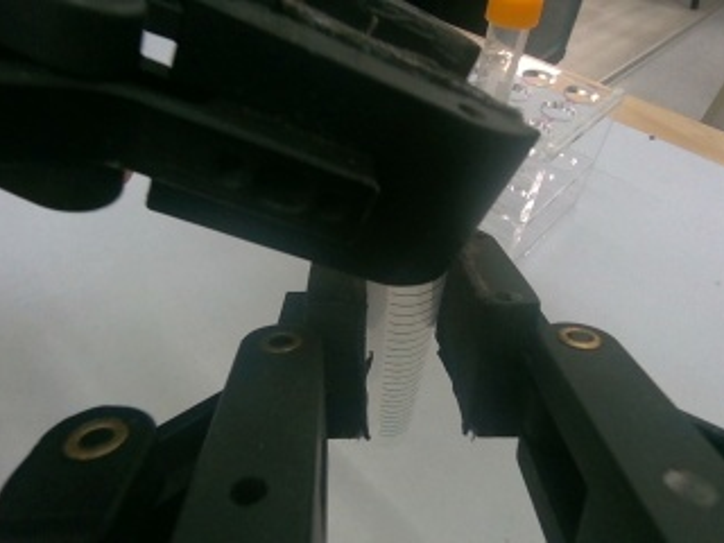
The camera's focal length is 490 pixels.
What's the camera depth reading for the spot at (718, 73)? Answer: approximately 207.6 cm
So how far away from us is the spot at (695, 53) in this picture? Answer: approximately 222.0 cm
How far is the spot at (580, 521) away from the spot at (718, 73)? Answer: approximately 265.7 cm
Need to know the nearer one: the spot at (580, 521) or the spot at (28, 378). Answer: the spot at (580, 521)
Which one is more in the foreground, the spot at (616, 424) or the spot at (641, 30)? Answer: the spot at (616, 424)
what depth is the spot at (118, 209) at Answer: approximately 27.1 cm
How distant is the spot at (616, 424) from the spot at (118, 209)? Answer: approximately 27.2 cm
What distance is there between the spot at (641, 30) and the spot at (28, 378)? Answer: approximately 288.6 cm
